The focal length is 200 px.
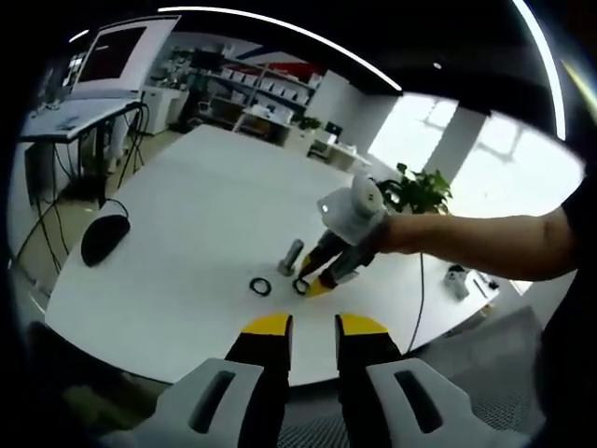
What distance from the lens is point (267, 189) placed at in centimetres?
58.5

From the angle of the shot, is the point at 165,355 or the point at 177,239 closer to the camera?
the point at 165,355

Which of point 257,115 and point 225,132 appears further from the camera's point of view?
point 257,115

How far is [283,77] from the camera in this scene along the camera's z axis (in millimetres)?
4027

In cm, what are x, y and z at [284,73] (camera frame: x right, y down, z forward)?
(-69.4, -401.1, 398.3)

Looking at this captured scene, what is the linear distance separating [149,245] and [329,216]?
282mm

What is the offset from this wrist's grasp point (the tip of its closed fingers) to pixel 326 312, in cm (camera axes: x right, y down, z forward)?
(2.8, 9.2, 18.2)

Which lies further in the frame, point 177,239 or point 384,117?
point 384,117

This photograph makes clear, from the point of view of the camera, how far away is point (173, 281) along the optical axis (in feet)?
0.715

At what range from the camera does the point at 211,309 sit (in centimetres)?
22.0

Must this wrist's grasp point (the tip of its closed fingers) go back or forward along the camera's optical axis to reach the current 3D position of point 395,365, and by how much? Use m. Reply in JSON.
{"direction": "back", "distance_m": 0.068}

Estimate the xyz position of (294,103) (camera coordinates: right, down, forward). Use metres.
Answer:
(-0.432, -3.280, 4.499)

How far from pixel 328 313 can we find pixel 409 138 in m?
3.868

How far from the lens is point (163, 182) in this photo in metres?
0.368

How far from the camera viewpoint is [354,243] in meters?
0.236

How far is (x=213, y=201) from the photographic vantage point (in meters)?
0.409

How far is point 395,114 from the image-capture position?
3.568 m

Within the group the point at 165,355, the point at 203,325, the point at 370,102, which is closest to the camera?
the point at 165,355

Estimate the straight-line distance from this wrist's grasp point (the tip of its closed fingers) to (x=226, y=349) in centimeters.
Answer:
15.1

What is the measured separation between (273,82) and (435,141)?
4105 millimetres

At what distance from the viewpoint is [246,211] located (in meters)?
0.439

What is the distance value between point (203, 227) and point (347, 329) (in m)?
0.331

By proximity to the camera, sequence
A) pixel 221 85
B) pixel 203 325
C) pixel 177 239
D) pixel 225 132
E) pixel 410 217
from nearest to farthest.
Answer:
pixel 203 325 → pixel 410 217 → pixel 177 239 → pixel 225 132 → pixel 221 85

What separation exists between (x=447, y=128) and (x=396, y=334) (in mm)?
3460

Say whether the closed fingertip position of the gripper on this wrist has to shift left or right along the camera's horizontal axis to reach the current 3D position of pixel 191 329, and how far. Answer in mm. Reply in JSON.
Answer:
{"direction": "left", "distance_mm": 142}

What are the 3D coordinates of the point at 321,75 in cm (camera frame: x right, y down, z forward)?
(29.0, -406.4, 414.8)

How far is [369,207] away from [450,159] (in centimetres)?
314.2
